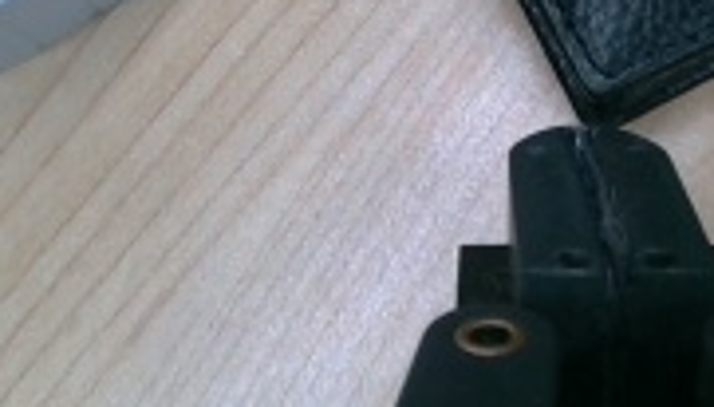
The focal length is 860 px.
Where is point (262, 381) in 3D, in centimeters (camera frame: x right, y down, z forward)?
(-1.3, 2.5, 12.9)

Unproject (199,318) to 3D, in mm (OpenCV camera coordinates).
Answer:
(-22, 17, 133)

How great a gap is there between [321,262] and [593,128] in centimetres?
4.5

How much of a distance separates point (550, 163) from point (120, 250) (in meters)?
0.072

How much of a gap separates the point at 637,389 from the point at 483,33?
0.067 meters

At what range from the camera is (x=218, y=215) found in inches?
5.28

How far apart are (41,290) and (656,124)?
96mm

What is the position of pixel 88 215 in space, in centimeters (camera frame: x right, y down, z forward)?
(-4.0, 0.2, 13.9)

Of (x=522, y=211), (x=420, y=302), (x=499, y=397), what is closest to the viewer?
(x=499, y=397)

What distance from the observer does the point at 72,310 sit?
0.137 metres

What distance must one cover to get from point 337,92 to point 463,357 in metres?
0.069

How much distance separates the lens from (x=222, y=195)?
0.135 meters

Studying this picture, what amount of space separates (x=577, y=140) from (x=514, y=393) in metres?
0.050

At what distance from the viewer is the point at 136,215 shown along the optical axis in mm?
137

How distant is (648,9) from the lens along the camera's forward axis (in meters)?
0.111

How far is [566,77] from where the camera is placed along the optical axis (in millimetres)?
117

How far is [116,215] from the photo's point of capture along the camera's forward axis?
13.8cm

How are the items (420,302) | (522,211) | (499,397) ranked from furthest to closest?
(420,302)
(522,211)
(499,397)

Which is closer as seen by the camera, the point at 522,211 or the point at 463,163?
the point at 522,211

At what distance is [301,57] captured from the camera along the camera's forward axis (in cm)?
13.5

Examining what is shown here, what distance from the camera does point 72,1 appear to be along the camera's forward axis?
13.8cm

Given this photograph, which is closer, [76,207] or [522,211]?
[522,211]

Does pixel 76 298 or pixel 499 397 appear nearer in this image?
pixel 499 397
